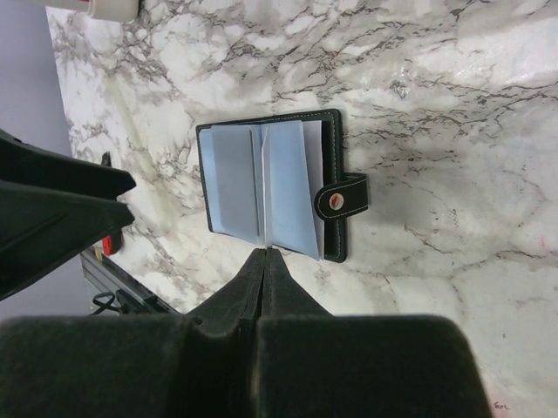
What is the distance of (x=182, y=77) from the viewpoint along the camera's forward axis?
32.8 centimetres

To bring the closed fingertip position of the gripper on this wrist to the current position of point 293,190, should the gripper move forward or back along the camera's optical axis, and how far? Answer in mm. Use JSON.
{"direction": "forward", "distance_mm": 93}

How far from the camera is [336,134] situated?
0.215m

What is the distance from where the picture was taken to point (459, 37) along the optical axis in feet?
0.539

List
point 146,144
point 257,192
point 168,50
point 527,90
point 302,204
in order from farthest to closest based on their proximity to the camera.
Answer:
point 146,144 → point 168,50 → point 257,192 → point 302,204 → point 527,90

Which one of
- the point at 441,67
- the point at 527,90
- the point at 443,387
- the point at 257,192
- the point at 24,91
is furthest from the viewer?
the point at 24,91

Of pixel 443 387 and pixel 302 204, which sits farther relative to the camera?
pixel 302 204

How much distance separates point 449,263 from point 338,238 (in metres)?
0.070

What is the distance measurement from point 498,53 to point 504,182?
0.196 feet

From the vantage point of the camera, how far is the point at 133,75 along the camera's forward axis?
0.394 m

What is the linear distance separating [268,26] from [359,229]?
0.158 metres

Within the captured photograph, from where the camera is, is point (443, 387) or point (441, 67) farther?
point (441, 67)

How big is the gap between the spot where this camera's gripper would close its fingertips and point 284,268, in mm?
34

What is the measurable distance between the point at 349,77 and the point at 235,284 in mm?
160

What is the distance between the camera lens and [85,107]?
1.715ft

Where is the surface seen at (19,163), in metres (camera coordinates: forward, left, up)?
(0.235, 0.181, 0.033)

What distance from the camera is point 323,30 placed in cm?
21.4

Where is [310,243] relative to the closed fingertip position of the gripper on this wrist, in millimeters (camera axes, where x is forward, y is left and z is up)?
(91, -27, -3)

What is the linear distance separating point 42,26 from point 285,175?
0.615 m

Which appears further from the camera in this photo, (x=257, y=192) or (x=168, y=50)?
(x=168, y=50)

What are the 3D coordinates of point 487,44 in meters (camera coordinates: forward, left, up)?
(0.157, -0.096, 0.077)

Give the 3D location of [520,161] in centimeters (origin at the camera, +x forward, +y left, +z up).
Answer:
(15.9, -11.2, 2.3)

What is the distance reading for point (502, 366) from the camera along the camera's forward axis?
184 mm

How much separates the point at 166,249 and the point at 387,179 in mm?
317

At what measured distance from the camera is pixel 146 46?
362 mm

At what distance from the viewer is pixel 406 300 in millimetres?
216

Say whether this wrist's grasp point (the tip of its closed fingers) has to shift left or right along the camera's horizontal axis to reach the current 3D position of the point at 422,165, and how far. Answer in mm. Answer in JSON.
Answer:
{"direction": "right", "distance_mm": 85}
